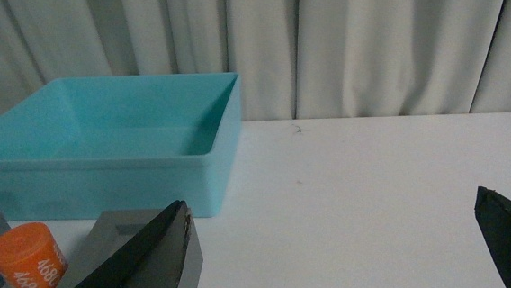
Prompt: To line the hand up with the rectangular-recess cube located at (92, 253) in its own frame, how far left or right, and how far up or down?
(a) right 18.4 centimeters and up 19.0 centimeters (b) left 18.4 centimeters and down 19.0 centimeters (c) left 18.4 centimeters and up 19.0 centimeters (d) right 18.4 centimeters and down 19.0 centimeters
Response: (b) left 18.4 centimeters and down 19.0 centimeters

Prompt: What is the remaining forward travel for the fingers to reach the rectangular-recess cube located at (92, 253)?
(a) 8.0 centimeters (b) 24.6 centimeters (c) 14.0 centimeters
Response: (c) 14.0 centimeters

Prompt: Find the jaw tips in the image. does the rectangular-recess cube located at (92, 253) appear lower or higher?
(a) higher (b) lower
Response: (b) lower

